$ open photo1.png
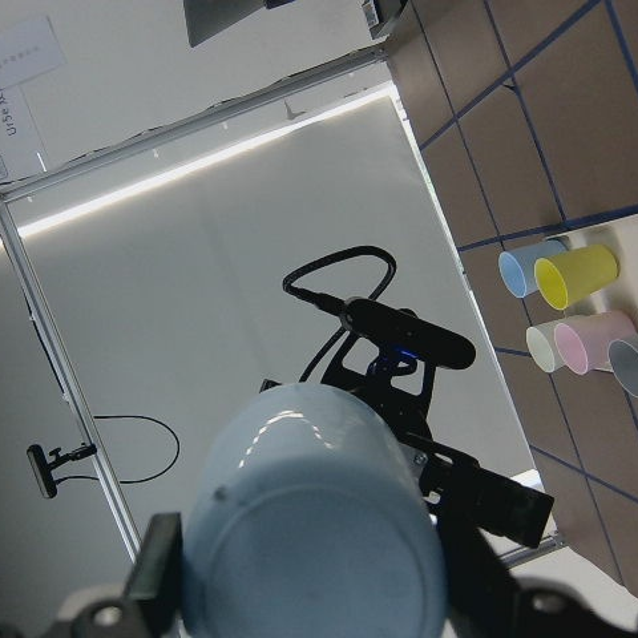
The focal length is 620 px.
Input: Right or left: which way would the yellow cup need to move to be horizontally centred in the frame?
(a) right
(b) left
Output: (b)
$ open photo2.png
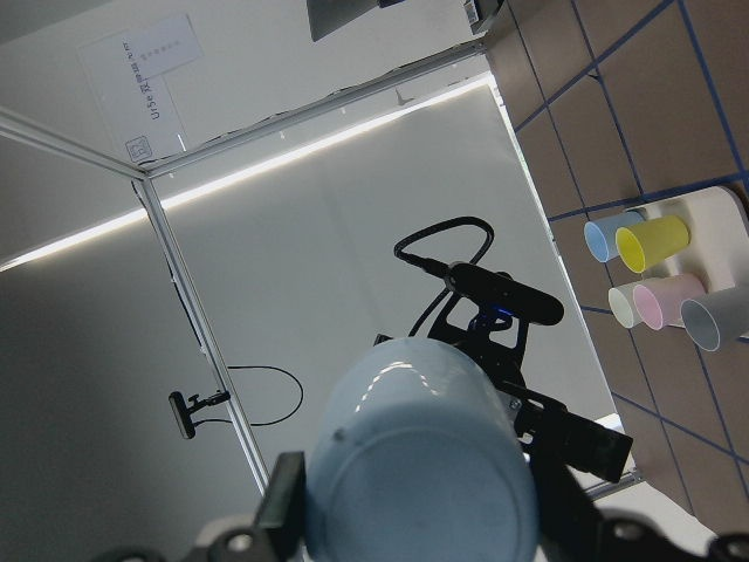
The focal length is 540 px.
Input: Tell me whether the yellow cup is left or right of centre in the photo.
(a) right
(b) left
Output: (a)
